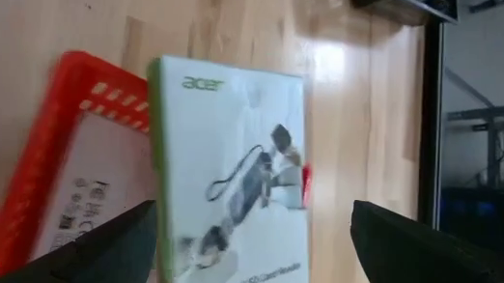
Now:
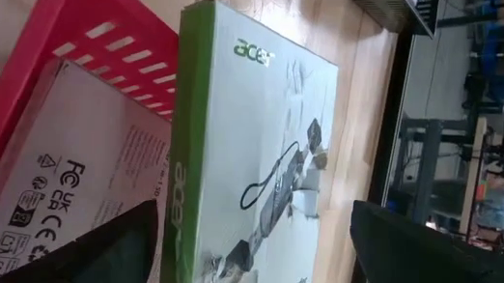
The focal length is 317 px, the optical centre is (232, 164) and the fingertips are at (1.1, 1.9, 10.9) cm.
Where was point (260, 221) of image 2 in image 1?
[229, 210]
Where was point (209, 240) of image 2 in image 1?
[183, 226]
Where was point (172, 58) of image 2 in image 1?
[146, 97]
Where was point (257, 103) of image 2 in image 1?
[211, 121]
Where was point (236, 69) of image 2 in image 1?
[186, 98]
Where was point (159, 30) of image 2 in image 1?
[135, 81]
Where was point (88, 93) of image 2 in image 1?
[104, 131]
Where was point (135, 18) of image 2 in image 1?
[116, 76]
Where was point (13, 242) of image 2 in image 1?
[62, 240]
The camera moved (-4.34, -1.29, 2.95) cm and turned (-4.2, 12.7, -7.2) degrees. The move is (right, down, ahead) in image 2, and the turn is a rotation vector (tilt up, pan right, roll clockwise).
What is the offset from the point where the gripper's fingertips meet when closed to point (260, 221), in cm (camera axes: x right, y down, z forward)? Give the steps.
In image 1: (229, 210)
Lens distortion: small
Corrected for the turn = (229, 210) rotated by (4.2, -12.7, 7.2) degrees = (153, 182)
Disparity in x = 153 - 260 = -107 px
Pixels from centre = 153 - 232 = -79 px
Depth = (focal length * move right - pixels from centre * move ahead) / disparity = (317 * (-4.34) - (-79) * 2.95) / (-107) = (-1375.78 - (-233.05)) / (-107) = -1142.73 / (-107) = 10.7 cm
Right of the camera = (x - centre x) * depth / focal length = (260 - 232) * 10.7 / 317 = 0.9 cm
Down from the camera = (y - centre y) * depth / focal length = (221 - 164) * 10.7 / 317 = 1.9 cm
From the fingertips = (right, down, depth) - fingertips = (0.9, 1.9, 10.7) - (1.1, 1.9, 10.9) = (-0.2, 0.0, -0.2) cm
Is that point where the fingertips would close? yes
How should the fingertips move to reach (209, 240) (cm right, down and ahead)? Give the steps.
In image 1: (183, 226)
Lens distortion: small
Corrected for the turn = (183, 226) rotated by (4.2, -12.7, 7.2) degrees = (102, 194)
Disparity in x = 102 - 209 = -107 px
Pixels from centre = 102 - 232 = -130 px
Depth = (focal length * move right - pixels from centre * move ahead) / disparity = (317 * (-4.34) - (-130) * 2.95) / (-107) = (-1375.78 - (-383.5)) / (-107) = -992.28 / (-107) = 9.3 cm
Right of the camera = (x - centre x) * depth / focal length = (209 - 232) * 9.3 / 317 = -0.7 cm
Down from the camera = (y - centre y) * depth / focal length = (240 - 164) * 9.3 / 317 = 2.2 cm
From the fingertips = (right, down, depth) - fingertips = (-0.7, 2.2, 9.3) - (1.1, 1.9, 10.9) = (-1.8, 0.3, -1.6) cm
Is that point where the fingertips would close? yes
